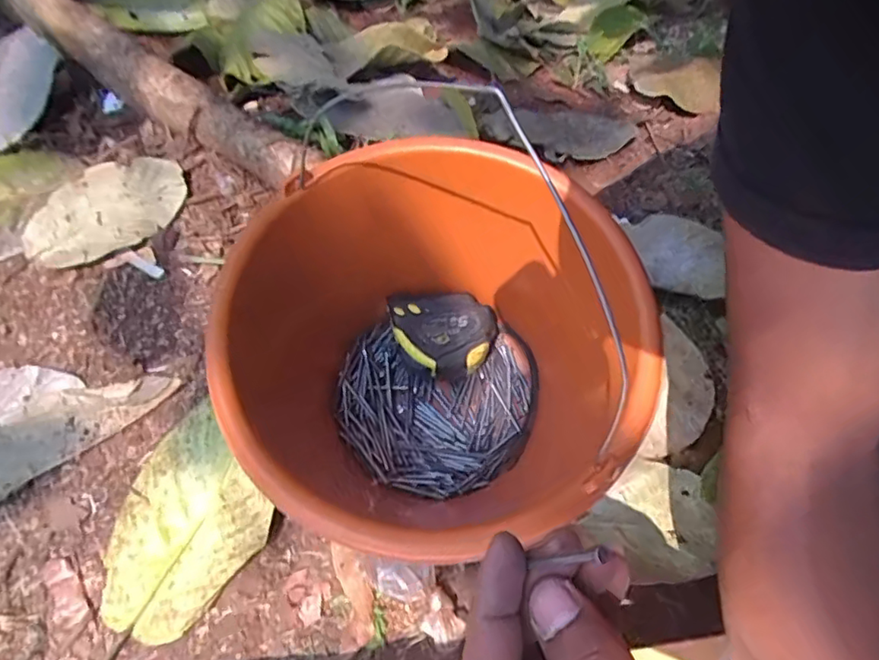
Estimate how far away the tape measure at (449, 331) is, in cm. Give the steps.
Opposite edges: (391, 329), (499, 329)
Real size: about 8.5 cm
Size in the image = 499 - 391 = 108 px
Focal length: about 600 px
Depth = focal length * real size / size in the image = 600 * 8.5 / 108 = 47.2 cm
